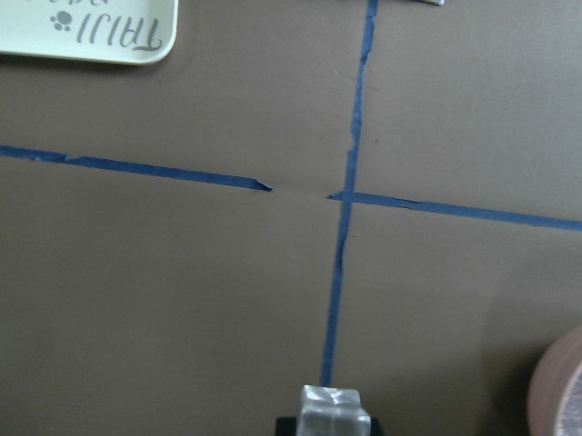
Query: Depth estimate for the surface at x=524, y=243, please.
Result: 41.3 cm
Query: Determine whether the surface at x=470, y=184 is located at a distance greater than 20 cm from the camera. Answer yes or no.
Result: Yes
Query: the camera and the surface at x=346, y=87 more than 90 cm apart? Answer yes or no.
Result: No
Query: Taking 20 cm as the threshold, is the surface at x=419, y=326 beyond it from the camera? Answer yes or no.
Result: Yes
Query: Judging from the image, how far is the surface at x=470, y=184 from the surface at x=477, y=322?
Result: 13.5 cm
